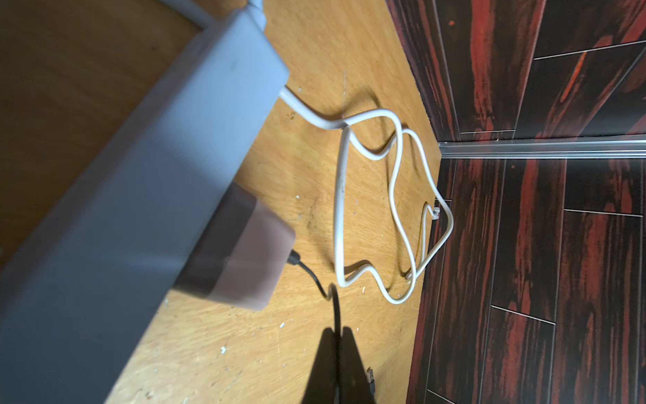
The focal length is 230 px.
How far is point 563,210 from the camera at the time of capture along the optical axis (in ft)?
1.569

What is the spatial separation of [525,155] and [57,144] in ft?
2.338

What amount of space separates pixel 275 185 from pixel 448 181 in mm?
590

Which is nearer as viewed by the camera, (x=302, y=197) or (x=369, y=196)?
(x=302, y=197)

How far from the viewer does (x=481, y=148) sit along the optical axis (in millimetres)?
554

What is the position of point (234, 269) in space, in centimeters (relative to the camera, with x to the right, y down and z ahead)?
(-3.3, 2.4, 8.9)

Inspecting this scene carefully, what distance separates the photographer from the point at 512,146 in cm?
51.5

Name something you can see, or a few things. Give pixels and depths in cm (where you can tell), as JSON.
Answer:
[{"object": "pinkish charger", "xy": [243, 254], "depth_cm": 9.1}, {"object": "power strip", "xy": [135, 168]}, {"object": "black cable", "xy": [315, 279]}]

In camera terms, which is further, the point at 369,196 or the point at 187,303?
the point at 369,196

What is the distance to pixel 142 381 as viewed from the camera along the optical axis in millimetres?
106

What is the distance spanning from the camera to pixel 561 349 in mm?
436

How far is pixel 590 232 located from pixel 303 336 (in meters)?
0.615

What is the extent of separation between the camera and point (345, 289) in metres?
0.248

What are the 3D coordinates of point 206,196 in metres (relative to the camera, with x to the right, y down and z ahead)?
(-0.037, -0.002, 0.076)

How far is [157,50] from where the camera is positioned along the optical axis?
0.099 metres

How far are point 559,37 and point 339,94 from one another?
0.285 meters

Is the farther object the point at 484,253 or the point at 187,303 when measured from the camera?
the point at 484,253

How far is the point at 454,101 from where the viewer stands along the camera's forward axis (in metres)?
0.419
